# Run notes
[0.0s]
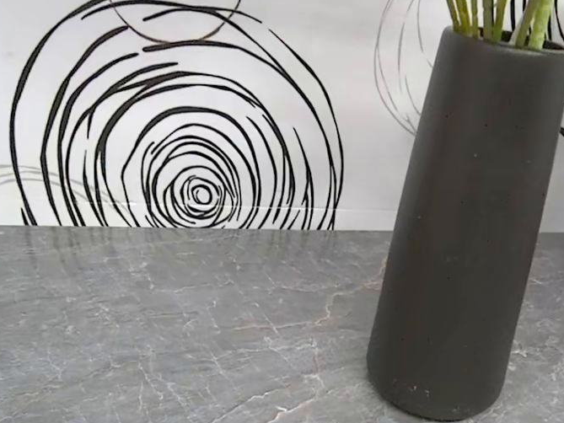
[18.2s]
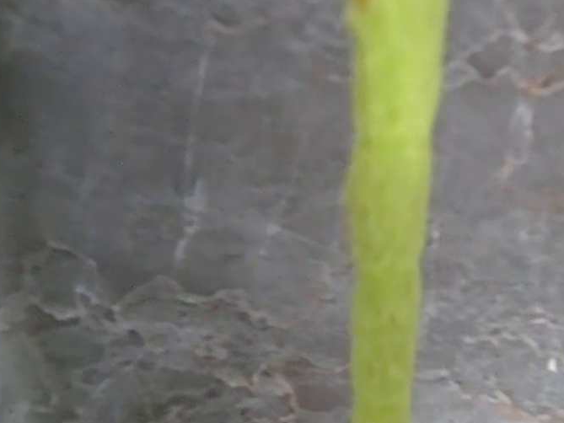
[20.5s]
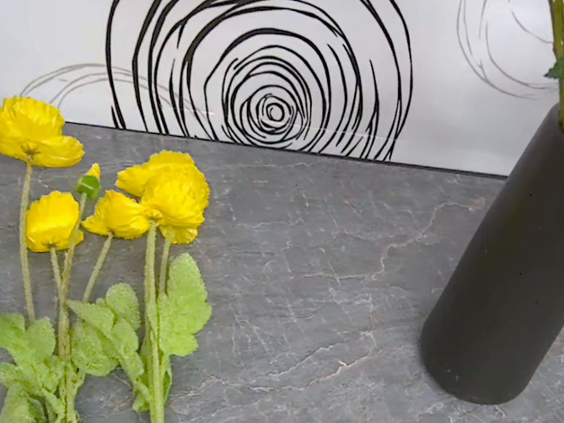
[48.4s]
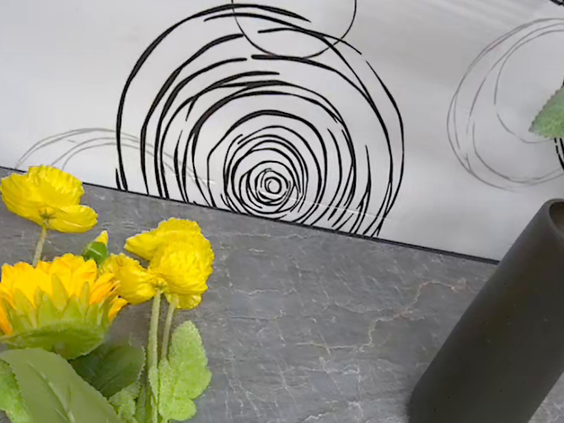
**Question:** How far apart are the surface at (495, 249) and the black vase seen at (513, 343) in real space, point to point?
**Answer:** 40.7 centimetres

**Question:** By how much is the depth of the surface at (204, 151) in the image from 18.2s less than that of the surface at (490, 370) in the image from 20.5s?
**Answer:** 30.5 centimetres

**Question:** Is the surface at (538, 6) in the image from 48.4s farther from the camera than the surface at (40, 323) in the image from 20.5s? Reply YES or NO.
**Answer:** YES

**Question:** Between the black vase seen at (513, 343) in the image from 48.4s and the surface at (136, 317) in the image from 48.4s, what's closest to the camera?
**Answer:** The black vase seen at (513, 343) in the image from 48.4s

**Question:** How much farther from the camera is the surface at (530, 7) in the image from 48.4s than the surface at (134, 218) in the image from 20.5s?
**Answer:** 12.2 centimetres

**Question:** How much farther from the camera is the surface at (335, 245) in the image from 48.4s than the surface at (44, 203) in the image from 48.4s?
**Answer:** 15.0 centimetres

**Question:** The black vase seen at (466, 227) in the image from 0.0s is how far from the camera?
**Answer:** 29.6 centimetres

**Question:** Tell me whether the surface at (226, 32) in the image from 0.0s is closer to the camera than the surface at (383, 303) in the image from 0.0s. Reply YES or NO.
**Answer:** NO

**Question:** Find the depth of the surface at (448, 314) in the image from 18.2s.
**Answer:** 9.4 centimetres

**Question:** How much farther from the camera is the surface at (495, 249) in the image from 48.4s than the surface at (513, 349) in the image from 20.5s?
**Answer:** 36.3 centimetres

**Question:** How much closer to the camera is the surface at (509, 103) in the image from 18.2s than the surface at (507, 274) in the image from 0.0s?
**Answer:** 20.6 centimetres

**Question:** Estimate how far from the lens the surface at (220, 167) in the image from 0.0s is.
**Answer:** 61.6 centimetres

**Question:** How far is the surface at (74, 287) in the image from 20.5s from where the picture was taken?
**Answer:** 45.7 centimetres

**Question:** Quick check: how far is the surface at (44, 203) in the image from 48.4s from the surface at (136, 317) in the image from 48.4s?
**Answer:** 10.8 centimetres

